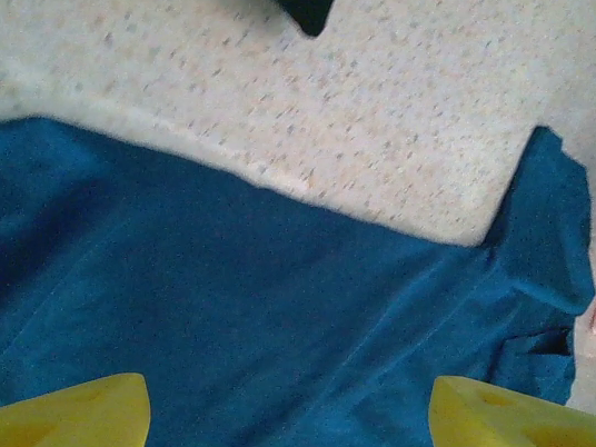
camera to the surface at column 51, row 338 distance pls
15.3 centimeters.
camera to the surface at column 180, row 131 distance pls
18.0 centimeters.
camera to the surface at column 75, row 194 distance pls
14.5 centimeters.
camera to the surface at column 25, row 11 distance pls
14.2 centimeters.
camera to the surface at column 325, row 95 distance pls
22.7 centimeters.
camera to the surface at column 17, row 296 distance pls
13.3 centimeters.
